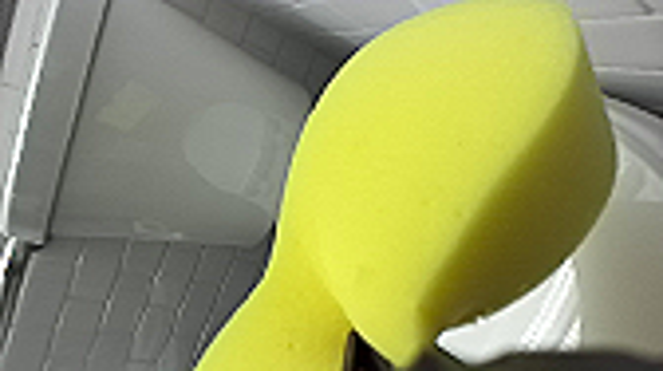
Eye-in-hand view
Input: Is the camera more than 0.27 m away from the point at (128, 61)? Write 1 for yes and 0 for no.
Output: 1
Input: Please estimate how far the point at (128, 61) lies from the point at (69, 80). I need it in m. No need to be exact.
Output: 0.07 m
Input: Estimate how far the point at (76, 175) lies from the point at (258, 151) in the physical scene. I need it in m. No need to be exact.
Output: 0.26 m
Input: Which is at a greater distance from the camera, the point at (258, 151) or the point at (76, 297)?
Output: the point at (76, 297)
